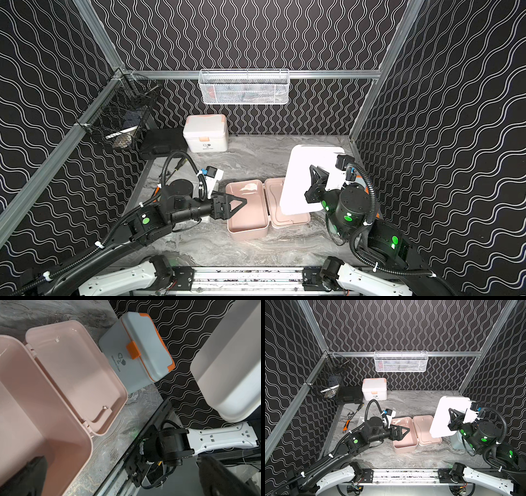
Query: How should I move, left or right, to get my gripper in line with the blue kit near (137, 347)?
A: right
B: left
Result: A
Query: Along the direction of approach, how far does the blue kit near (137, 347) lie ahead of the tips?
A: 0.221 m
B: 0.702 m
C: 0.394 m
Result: C
